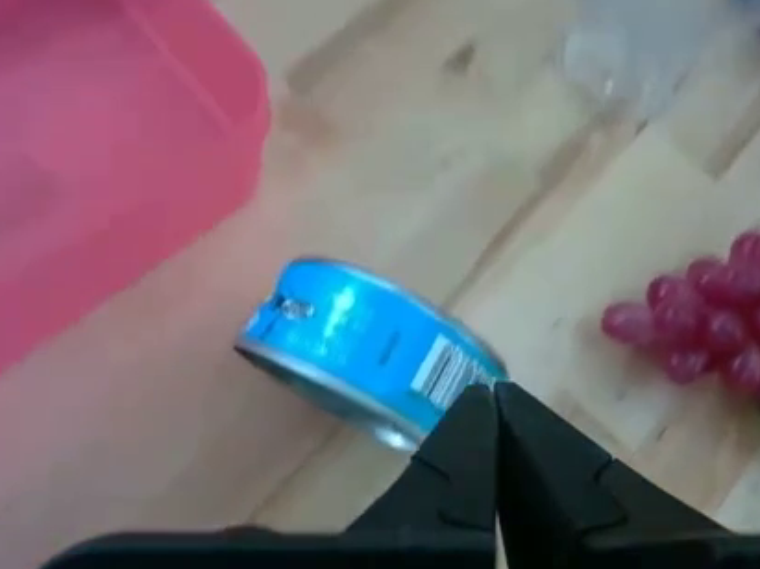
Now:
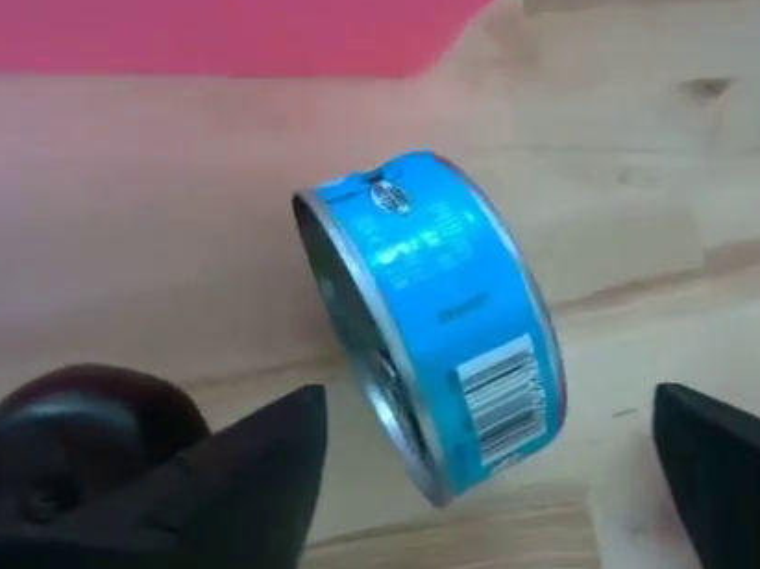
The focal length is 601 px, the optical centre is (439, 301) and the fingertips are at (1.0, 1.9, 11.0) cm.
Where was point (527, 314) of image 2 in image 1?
[432, 322]
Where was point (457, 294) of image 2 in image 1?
[380, 343]
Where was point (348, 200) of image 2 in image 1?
[272, 328]
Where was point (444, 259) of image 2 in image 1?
[356, 326]
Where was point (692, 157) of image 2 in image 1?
[482, 115]
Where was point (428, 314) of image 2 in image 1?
[371, 367]
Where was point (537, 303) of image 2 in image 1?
[433, 312]
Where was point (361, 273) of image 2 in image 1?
[311, 371]
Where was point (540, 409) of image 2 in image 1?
[482, 371]
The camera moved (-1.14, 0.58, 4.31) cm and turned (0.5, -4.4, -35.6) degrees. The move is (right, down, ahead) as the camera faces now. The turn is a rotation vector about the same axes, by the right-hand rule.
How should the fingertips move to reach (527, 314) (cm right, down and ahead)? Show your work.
In image 1: (432, 322)
Lens distortion: small
Corrected for the turn = (432, 322) rotated by (-0.5, 4.4, 35.6) degrees = (463, 333)
Shift in x = 463 − 527 = -64 px
Pixels from centre = 463 − 439 = 24 px
Depth = (focal length × move right − pixels from centre × move ahead) ÷ shift = (601 × (-1.14) − 24 × 4.31) ÷ (-64) = (-685.14 − 103.44) ÷ (-64) = -788.58 ÷ (-64) = 12.3 cm
Right of the camera = (x − centre x) × depth ÷ focal length = (527 − 439) × 12.3 ÷ 601 = 1.8 cm
Down from the camera = (y − centre y) × depth ÷ focal length = (314 − 301) × 12.3 ÷ 601 = 0.3 cm
From the fingertips = (right, down, depth) − fingertips = (1.8, 0.3, 12.3) − (1.0, 1.9, 11.0) = (0.8, -1.6, 1.3) cm
Between the fingers? no
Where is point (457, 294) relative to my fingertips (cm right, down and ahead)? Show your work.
In image 1: (380, 343)
Lens distortion: small
Corrected for the turn = (380, 343) rotated by (-0.5, 4.4, 35.6) degrees = (409, 320)
Shift in x = 409 − 457 = -48 px
Pixels from centre = 409 − 439 = -30 px
Depth = (focal length × move right − pixels from centre × move ahead) ÷ shift = (601 × (-1.14) − (-30) × 4.31) ÷ (-48) = (-685.14 − (-129.3)) ÷ (-48) = -555.84 ÷ (-48) = 11.6 cm
Right of the camera = (x − centre x) × depth ÷ focal length = (457 − 439) × 11.6 ÷ 601 = 0.3 cm
Down from the camera = (y − centre y) × depth ÷ focal length = (294 − 301) × 11.6 ÷ 601 = -0.1 cm
From the fingertips = (right, down, depth) − fingertips = (0.3, -0.1, 11.6) − (1.0, 1.9, 11.0) = (-0.7, -2.0, 0.6) cm
Between the fingers? maybe
